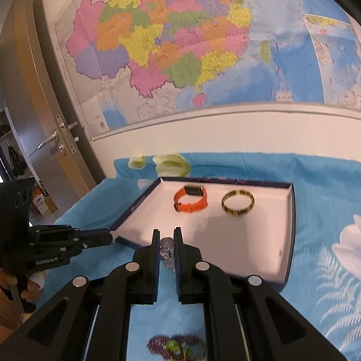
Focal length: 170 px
I need to know: is the point at (x=79, y=188) nearer the camera than the point at (x=185, y=220) is? Return a boolean.

false

Looking at this photo, is the point at (x=131, y=138) or the point at (x=178, y=56) farther from where the picture was taken?

The point at (x=131, y=138) is farther.

Tell me: the point at (x=238, y=69) or the point at (x=69, y=65), which is nearer the camera?

The point at (x=238, y=69) is nearer the lens.

Camera distance of the point at (x=230, y=107) (inches)?

The point at (x=230, y=107) sits about 13.0 inches away.

Measure how far the point at (x=69, y=65) and the point at (x=185, y=220) are from each other. In inches, please.

About 28.0 inches, straight-line.

